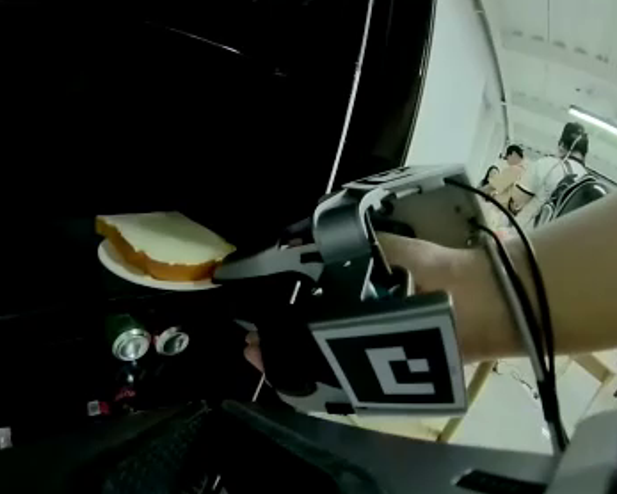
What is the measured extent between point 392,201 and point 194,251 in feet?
0.53

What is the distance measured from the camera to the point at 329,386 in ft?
0.44

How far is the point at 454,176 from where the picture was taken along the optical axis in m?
0.17

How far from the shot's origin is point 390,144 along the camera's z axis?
23.3 cm

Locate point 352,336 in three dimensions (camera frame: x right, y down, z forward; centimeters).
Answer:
(1.8, 3.4, 10.3)

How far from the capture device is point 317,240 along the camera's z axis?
144 mm

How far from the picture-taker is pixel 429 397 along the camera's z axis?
0.10 meters

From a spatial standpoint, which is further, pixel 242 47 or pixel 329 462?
pixel 242 47

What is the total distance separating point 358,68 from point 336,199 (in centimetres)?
13.8

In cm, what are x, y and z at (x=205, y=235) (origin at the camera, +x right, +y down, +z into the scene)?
(-10.5, -1.3, 26.6)

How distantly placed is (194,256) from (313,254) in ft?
0.34

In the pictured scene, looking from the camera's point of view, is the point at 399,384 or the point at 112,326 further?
the point at 112,326

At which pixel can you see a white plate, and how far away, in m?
(159, 283), 0.185 m

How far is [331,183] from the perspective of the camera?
245 millimetres

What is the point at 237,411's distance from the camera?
0.286 feet

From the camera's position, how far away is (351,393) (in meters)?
0.11

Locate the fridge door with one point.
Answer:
(395, 13)

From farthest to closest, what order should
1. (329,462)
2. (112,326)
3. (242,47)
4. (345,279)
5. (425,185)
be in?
1. (112,326)
2. (242,47)
3. (425,185)
4. (345,279)
5. (329,462)

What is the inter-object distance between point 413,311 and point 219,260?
6.76 inches
